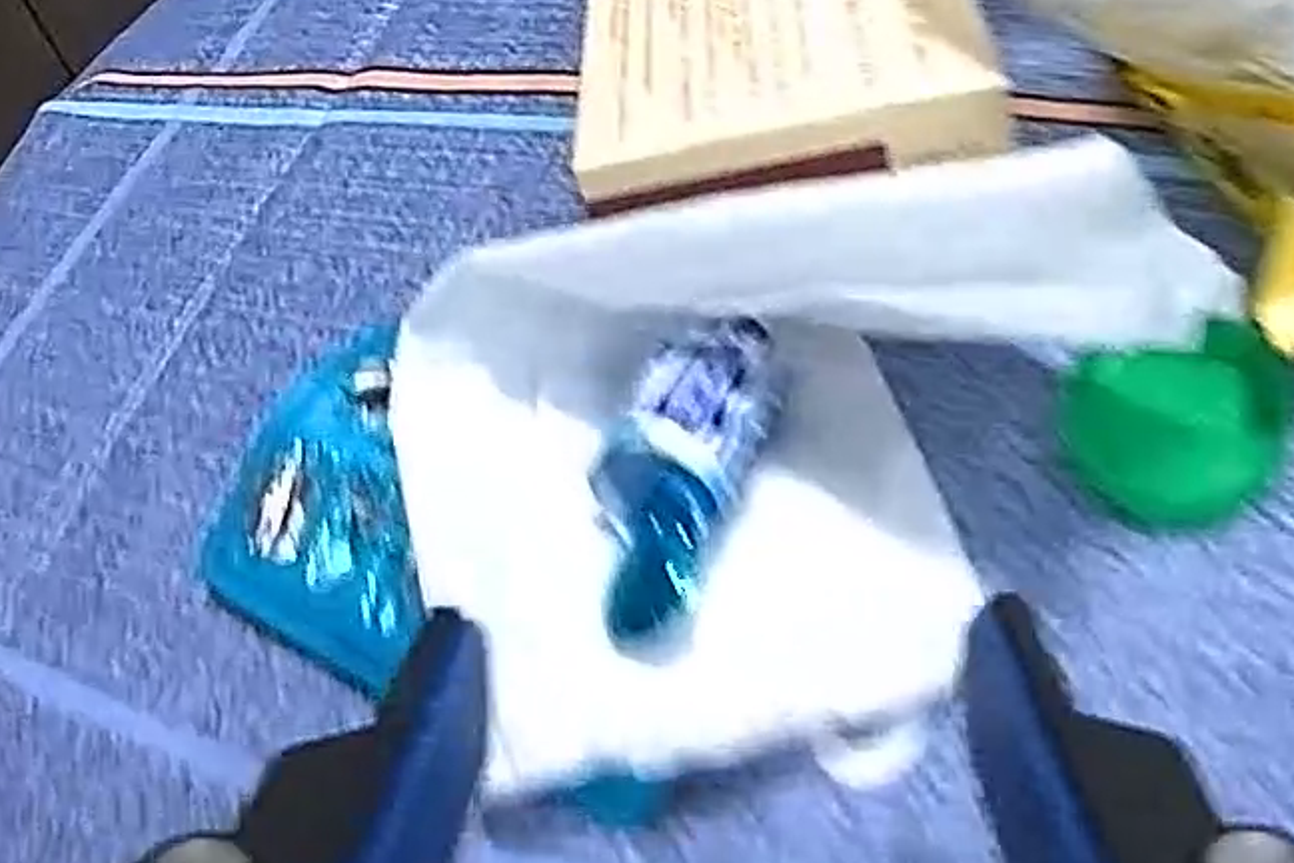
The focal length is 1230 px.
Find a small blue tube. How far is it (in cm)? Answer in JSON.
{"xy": [691, 438], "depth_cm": 17.5}
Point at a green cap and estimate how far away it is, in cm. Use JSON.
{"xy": [1171, 418], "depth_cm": 18.8}
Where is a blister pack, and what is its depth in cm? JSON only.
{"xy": [312, 532], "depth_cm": 19.8}
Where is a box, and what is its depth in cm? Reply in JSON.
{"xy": [771, 8], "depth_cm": 22.5}
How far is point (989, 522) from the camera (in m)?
0.187
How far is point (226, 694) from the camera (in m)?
0.193
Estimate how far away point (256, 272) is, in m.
0.262
